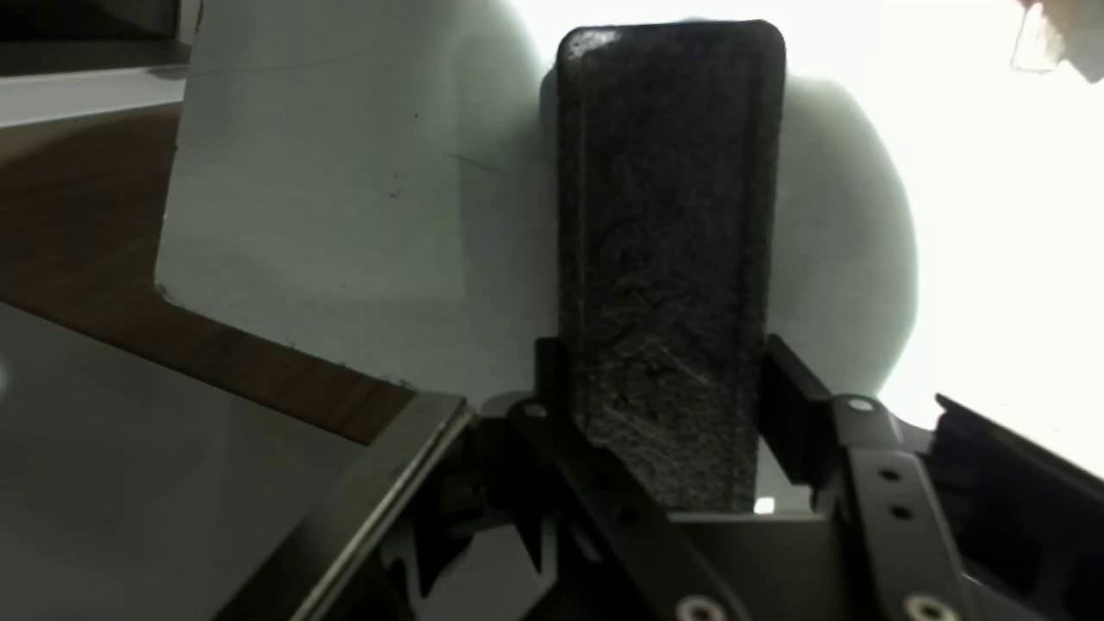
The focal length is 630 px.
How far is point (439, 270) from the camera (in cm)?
18.2
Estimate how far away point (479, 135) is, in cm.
17.3
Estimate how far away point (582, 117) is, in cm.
14.4
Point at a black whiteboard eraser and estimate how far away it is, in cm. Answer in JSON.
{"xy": [669, 173], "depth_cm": 14.4}
